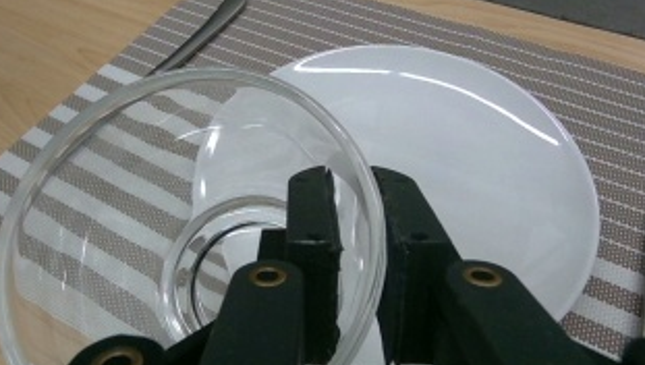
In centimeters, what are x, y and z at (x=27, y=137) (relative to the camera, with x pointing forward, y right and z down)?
(27.8, -18.7, -2.8)

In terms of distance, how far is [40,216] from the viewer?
0.406 feet

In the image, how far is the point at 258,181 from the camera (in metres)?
0.163

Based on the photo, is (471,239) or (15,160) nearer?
(471,239)

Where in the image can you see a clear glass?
(181, 239)

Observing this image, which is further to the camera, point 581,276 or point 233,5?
point 233,5

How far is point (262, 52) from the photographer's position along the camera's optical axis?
0.318m

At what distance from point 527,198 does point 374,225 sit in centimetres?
17.4

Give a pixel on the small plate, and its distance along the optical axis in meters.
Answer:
(449, 154), 0.257 meters

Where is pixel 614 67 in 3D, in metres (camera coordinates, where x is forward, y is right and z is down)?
(0.301, 0.193, -0.076)

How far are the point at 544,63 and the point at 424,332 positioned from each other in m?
0.281

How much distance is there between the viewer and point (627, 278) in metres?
0.218

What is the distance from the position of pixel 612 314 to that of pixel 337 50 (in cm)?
20.6

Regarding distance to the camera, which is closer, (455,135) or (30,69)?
(455,135)

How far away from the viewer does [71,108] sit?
29.1 cm

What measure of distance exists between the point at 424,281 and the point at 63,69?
0.327 m

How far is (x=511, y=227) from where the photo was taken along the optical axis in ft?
0.750

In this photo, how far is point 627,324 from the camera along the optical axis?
20.6cm

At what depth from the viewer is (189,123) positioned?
151 millimetres
